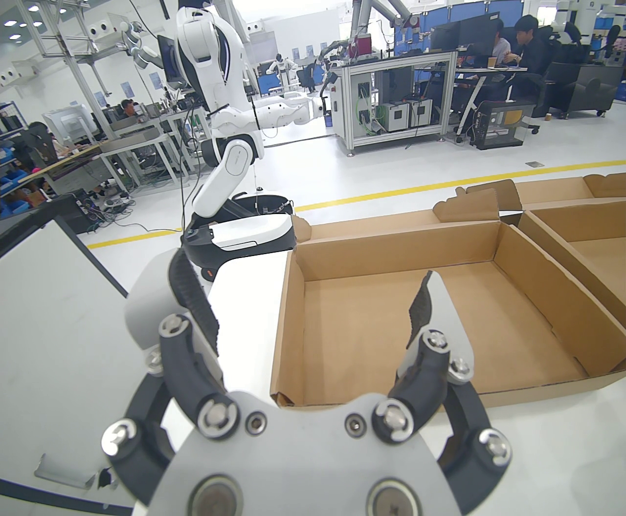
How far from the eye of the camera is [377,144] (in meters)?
2.949

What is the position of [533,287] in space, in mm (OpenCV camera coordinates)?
(289, 32, 278)

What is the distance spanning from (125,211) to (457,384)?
367.2 centimetres

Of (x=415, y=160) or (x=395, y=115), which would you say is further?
(x=395, y=115)

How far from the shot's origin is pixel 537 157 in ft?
6.912

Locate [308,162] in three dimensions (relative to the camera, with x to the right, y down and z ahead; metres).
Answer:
(0.041, -1.236, 2.901)

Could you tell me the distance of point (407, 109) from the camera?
260.8 cm

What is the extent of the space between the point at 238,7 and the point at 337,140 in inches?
123.88

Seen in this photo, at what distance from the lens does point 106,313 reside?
0.467 m

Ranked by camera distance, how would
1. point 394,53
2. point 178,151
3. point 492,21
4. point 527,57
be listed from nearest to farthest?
point 492,21 → point 527,57 → point 394,53 → point 178,151

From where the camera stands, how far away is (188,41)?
777 mm

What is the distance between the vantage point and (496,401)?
0.643 ft

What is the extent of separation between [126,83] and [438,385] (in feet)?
19.990

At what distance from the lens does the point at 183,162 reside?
3.436 m

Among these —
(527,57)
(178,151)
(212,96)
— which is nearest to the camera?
(212,96)

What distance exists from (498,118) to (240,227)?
2.887m

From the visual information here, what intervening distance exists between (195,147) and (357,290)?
3696mm

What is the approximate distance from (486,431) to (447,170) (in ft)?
8.623

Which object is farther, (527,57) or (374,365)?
(527,57)

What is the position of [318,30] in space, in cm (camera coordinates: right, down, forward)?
(22.7, -406.2, 387.1)

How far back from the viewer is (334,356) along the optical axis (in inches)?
11.02

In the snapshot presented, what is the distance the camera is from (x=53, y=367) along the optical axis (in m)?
0.349

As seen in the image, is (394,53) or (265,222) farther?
(394,53)
